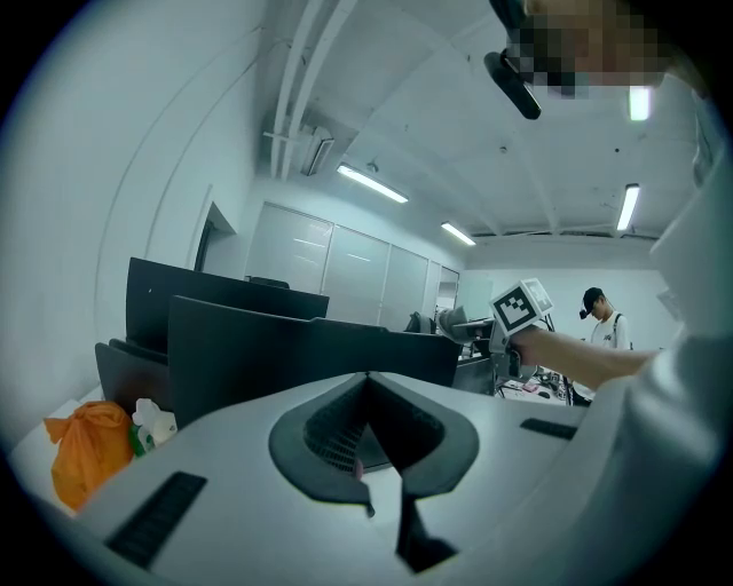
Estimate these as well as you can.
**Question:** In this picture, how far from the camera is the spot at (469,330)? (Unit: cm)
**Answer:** The camera is 30.0 cm from the spot at (469,330).

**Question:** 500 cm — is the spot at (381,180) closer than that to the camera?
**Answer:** yes

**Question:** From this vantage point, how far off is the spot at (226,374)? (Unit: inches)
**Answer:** The depth is 7.4 in.

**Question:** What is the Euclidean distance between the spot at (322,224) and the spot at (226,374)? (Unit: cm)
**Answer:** I get 281.6 cm.

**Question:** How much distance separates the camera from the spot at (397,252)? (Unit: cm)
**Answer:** Close to 343.7 cm.

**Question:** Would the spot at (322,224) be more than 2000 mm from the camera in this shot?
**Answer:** yes

